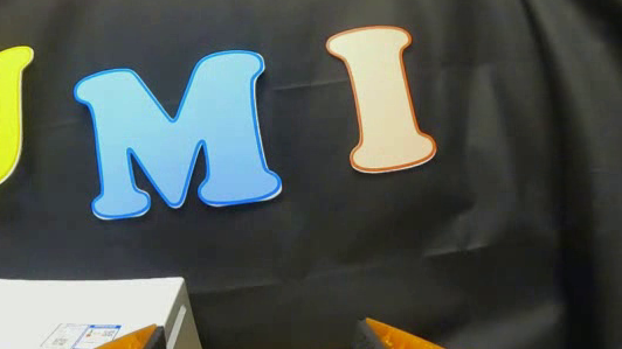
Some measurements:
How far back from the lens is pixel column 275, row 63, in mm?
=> Its depth is about 660 mm.
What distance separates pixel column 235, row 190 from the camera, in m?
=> Estimated at 0.658 m.
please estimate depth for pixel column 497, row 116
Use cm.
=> Its depth is about 69.2 cm.
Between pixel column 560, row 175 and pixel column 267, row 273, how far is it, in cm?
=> About 62.8 cm apart.
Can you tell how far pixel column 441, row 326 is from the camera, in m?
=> Maybe 0.693 m.
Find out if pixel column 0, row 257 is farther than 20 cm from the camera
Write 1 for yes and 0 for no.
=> 1
